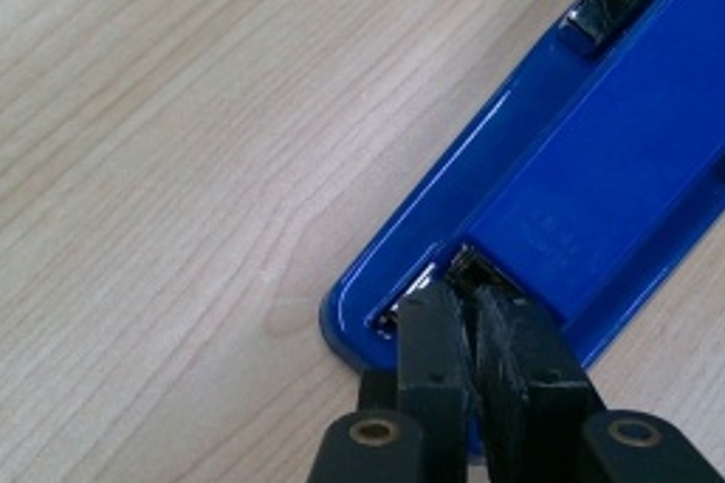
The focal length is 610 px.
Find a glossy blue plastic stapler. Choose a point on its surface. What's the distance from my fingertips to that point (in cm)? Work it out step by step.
Where the fingertips would meet: pixel (458, 339), depth: about 11.2 cm
Glossy blue plastic stapler: pixel (613, 148), depth: about 11.4 cm
Forward = object depth - fingertip depth = 11.4 - 11.2 = 0.2 cm
Right of the fingertips: about 2.9 cm
Down from the fingertips: about -3.5 cm
Total distance = sqrt(forward^2 + right^2 + down^2) = sqrt(0.2^2 + 2.9^2 + (-3.5)^2) = 4.5 cm
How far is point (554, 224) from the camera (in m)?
0.10
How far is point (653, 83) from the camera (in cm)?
11.4
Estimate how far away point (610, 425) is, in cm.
7.5
